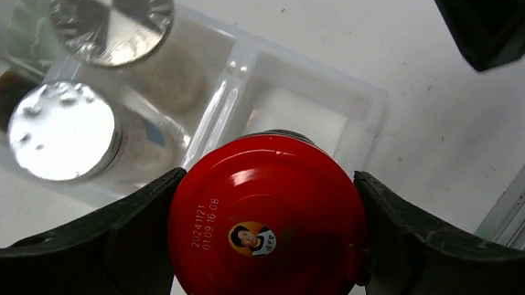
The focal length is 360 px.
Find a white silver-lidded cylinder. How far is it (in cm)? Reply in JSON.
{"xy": [68, 136], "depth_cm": 19.7}
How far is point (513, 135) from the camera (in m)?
0.376
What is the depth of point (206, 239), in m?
0.107
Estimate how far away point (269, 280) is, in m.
0.106
